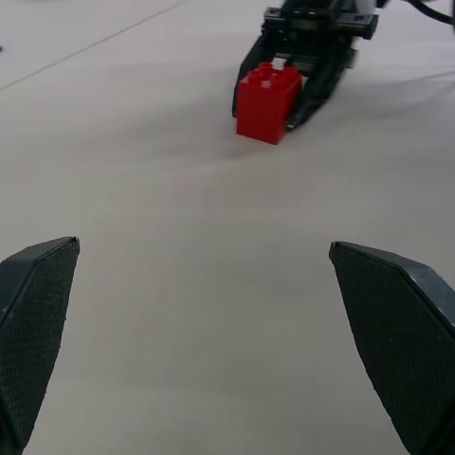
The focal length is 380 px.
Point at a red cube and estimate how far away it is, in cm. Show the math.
Pixel: (267, 90)
Edges: (254, 138), (275, 68)
Size in pixels = sqrt((275 - 254)^2 + (138 - 68)^2) = 73 px
True size: about 4.8 cm
Depth = focal length * true size / size in pixels = 380 * 4.8 / 73 = 25.0 cm
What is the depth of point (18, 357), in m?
0.07
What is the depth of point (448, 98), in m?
0.28
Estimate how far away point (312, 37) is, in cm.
27.9
